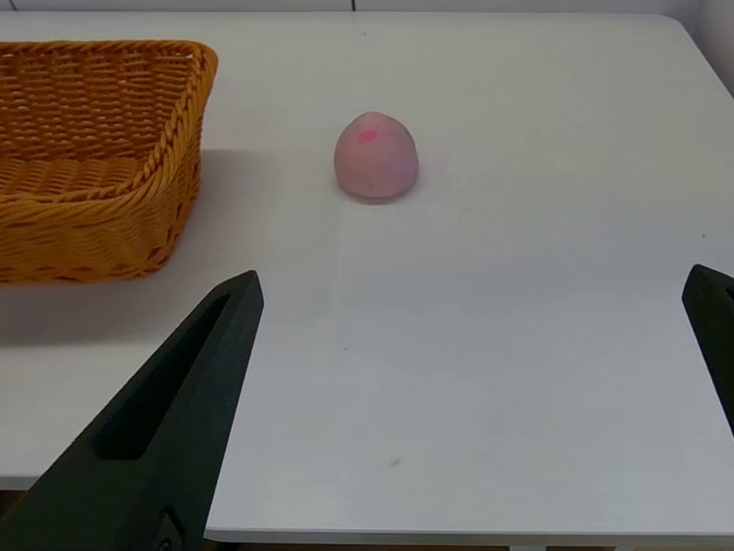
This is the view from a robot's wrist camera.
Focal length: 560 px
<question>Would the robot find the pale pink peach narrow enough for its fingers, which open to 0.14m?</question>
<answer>yes</answer>
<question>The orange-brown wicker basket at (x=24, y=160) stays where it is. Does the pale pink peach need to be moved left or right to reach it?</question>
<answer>left</answer>
